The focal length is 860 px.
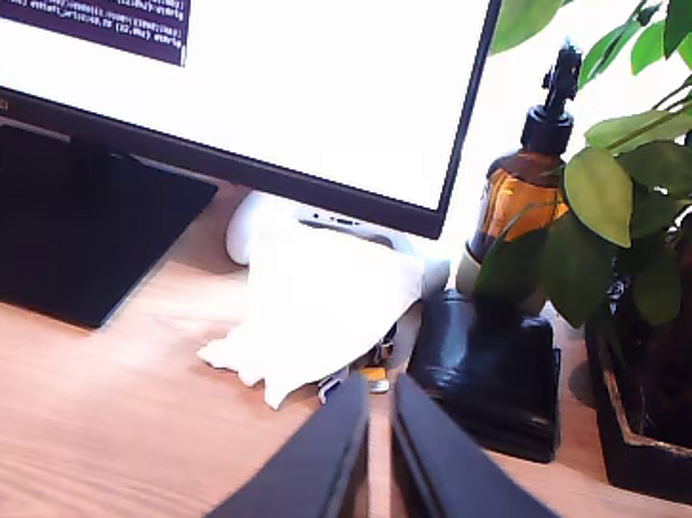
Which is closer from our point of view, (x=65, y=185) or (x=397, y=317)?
(x=397, y=317)

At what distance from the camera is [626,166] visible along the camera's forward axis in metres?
0.423

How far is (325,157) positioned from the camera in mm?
466

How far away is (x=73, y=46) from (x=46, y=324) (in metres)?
0.170

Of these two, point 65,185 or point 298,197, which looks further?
point 65,185

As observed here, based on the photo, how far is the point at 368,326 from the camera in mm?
517

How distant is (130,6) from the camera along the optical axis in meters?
0.456

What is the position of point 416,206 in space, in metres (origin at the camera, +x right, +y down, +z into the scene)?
(0.038, -0.028, 0.464)

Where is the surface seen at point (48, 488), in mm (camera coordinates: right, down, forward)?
(-147, 114, 442)

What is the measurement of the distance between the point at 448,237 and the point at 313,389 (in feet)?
0.538

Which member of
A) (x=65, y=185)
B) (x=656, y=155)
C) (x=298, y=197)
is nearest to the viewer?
(x=656, y=155)

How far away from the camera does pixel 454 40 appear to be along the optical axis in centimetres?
41.9

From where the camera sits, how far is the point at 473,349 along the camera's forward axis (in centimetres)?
53.4

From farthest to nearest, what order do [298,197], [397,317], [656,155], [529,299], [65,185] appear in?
[65,185] → [529,299] → [397,317] → [298,197] → [656,155]

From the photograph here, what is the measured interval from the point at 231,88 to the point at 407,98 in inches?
3.78

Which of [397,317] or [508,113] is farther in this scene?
[508,113]

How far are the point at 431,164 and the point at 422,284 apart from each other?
11.5 centimetres

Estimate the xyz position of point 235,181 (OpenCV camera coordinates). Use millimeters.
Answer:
(-62, -44, 488)

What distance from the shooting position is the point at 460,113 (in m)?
0.436

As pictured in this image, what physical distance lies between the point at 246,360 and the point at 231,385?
0.017m

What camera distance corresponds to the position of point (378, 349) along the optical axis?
53.2cm

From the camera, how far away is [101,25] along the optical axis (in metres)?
0.466

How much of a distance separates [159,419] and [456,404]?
0.167m
